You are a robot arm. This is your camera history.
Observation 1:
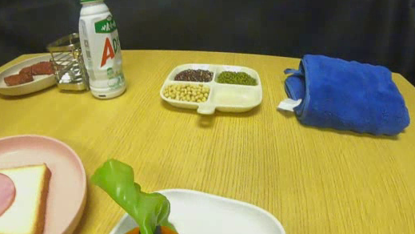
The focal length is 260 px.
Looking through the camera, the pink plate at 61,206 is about 20.6 cm away.
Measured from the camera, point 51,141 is 26.2 cm away.
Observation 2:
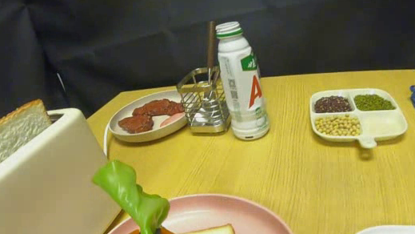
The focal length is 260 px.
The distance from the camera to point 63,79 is 99.3 cm.
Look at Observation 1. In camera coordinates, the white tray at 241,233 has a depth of 20.3 cm.
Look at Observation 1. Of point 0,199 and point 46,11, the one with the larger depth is point 46,11.
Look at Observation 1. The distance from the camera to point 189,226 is 20.9 cm.
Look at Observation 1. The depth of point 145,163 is 28.6 cm.
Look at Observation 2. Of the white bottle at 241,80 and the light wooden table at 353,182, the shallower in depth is the light wooden table.
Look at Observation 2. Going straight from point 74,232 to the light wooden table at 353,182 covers 33.3 cm.
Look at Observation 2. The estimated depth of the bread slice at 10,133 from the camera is 21.2 cm.
